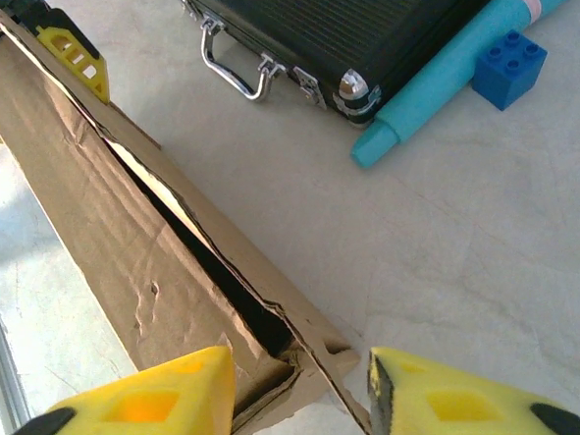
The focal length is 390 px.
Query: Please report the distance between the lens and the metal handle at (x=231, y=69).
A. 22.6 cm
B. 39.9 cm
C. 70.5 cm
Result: B
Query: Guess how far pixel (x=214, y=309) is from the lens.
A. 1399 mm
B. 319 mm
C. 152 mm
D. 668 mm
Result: C
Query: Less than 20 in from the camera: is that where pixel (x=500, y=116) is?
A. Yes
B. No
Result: A
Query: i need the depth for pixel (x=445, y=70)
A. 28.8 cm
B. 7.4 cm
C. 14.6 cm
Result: A
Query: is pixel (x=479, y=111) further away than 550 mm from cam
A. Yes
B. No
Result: B
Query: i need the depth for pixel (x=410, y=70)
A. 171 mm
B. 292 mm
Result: B
